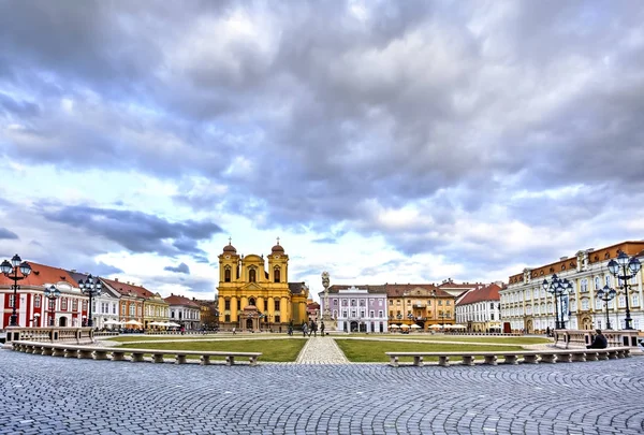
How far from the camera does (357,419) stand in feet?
31.1

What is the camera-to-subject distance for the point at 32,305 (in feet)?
252

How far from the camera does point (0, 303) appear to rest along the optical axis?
239 ft

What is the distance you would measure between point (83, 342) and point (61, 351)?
503 inches

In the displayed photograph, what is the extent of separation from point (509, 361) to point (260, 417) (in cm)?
1376

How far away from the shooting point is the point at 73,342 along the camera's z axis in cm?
3403

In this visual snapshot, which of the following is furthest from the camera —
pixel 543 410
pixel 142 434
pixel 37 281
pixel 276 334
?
pixel 37 281

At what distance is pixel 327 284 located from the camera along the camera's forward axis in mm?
78500

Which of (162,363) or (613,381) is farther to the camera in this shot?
(162,363)

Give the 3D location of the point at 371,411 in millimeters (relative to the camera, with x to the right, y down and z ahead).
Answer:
(965, 3754, 10195)

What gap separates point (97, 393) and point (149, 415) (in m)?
3.15

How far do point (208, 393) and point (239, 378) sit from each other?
3.26 meters

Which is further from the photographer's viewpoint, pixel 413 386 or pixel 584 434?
pixel 413 386

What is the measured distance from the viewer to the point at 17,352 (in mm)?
25328

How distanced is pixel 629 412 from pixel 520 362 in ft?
37.4

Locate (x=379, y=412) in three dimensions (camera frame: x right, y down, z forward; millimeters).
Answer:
(1099, 3737, 10094)

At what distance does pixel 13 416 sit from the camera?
30.6ft

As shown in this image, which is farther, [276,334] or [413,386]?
[276,334]

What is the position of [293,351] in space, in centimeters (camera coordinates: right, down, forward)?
(-155, 730, 2869)

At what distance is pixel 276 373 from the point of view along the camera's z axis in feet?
56.5

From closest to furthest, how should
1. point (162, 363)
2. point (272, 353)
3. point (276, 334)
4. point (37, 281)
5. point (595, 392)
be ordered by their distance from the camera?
point (595, 392) < point (162, 363) < point (272, 353) < point (276, 334) < point (37, 281)

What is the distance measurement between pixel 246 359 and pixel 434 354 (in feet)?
27.1

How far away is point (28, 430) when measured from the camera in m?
8.30
